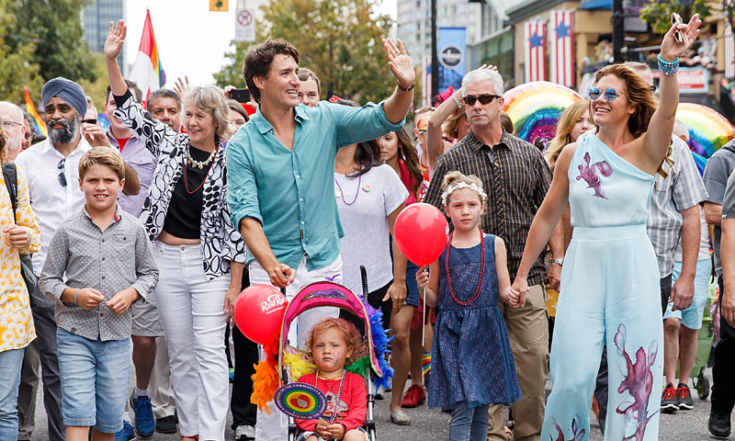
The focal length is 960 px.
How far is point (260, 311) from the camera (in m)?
5.078
